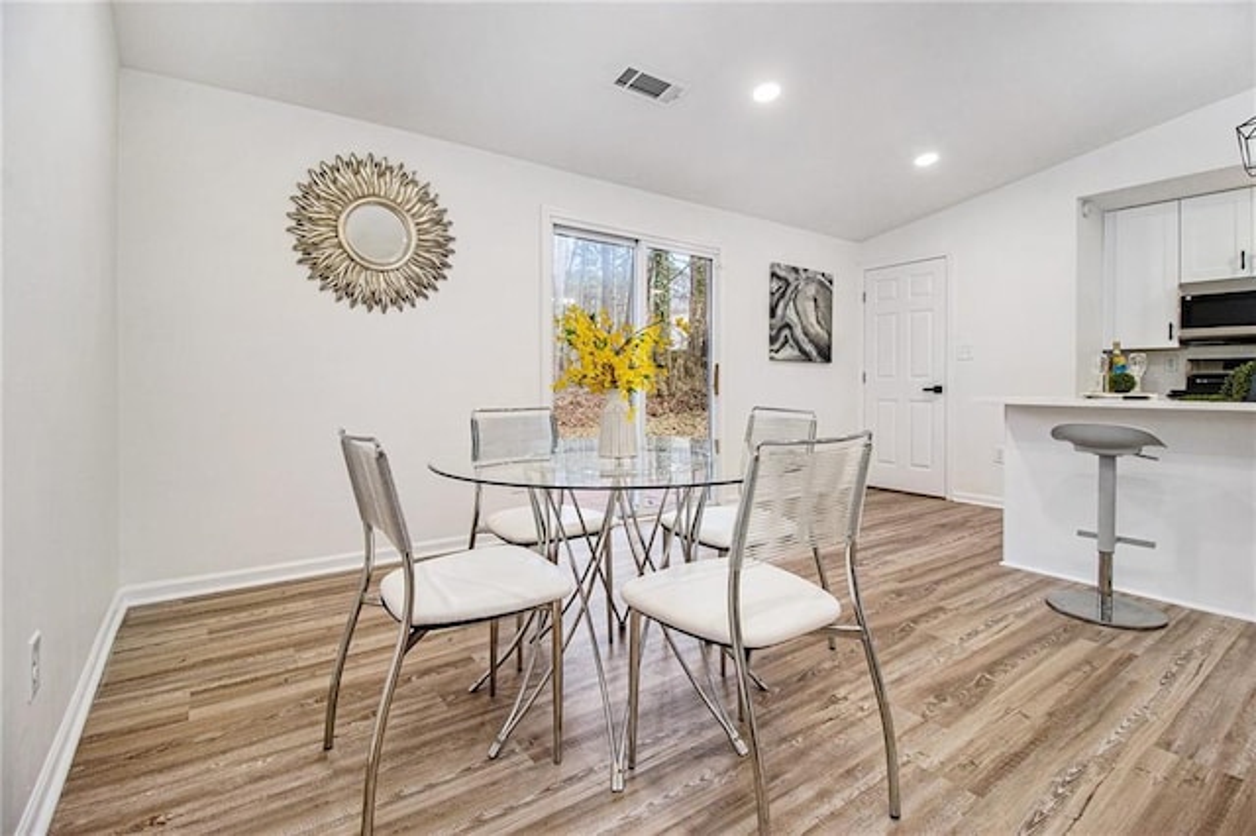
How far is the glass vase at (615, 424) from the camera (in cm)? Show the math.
Endpoints: (616, 389), (616, 459)
Real size ~ 24.2 cm
Apparent size = 459 - 389 = 70 px
Focal length ~ 610 px
Distance = focal length * real size / apparent size = 610 * 24.2 / 70 = 210.9 cm
